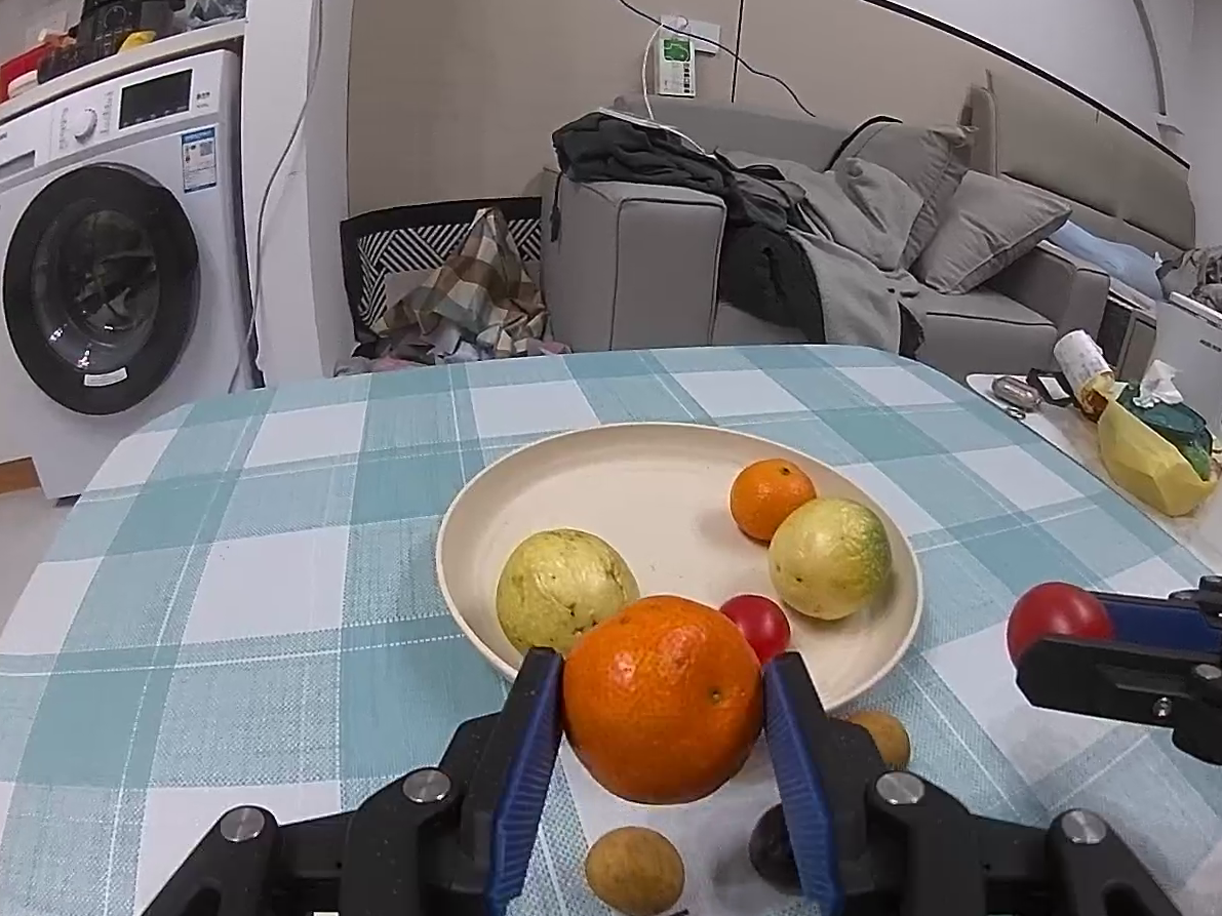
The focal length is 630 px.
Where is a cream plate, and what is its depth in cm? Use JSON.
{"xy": [648, 486], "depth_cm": 31.9}
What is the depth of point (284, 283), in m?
0.96
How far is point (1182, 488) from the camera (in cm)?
51.2
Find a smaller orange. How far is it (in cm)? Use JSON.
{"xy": [774, 486], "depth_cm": 27.8}
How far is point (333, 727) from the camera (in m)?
0.19
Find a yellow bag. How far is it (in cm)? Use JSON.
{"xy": [1139, 459], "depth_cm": 53.8}
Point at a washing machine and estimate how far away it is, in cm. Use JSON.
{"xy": [142, 324], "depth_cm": 84.4}
